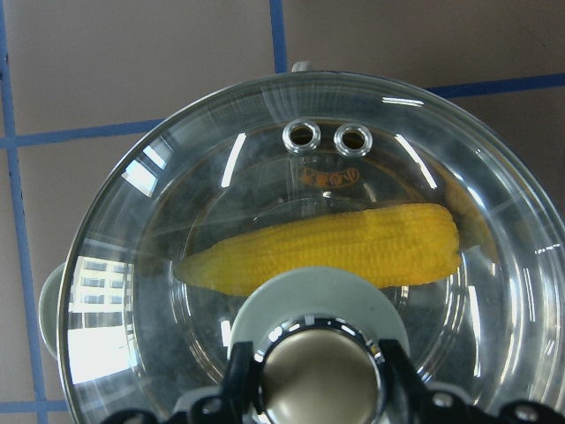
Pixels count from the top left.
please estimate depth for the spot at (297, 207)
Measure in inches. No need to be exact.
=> 11 in or so.
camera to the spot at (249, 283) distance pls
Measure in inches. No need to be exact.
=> Depth: 10 in.
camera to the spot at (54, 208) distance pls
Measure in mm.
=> Approximately 357 mm.
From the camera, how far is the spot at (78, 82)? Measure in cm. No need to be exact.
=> Somewhere near 35 cm.
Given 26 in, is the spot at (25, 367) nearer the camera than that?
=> yes
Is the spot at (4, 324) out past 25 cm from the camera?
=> yes
